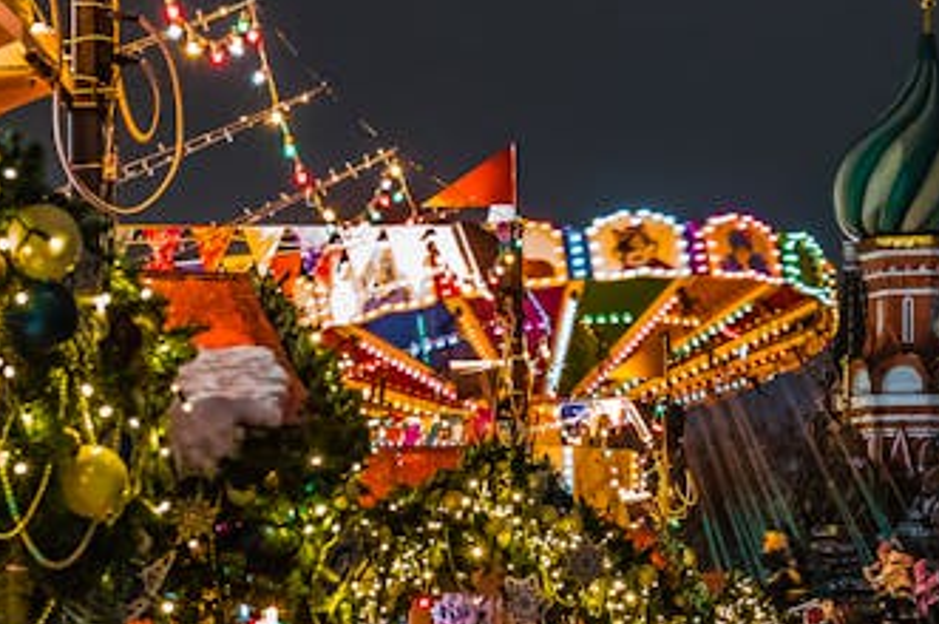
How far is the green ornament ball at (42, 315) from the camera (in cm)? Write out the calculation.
Opposite edges: (5, 320), (78, 320)
Real size ≈ 14.6 cm
Size in pixels = 78 - 5 = 73 px
Focal length ≈ 3810 px
Distance from the camera = focal length × real size / size in pixels = 3810 × 14.6 / 73 = 762.0 cm
